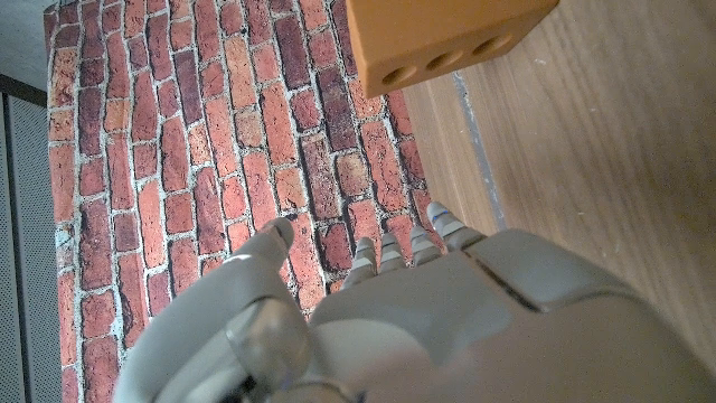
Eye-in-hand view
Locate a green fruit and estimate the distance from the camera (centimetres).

no green fruit in view

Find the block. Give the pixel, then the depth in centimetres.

[442, 39], 12.5 cm

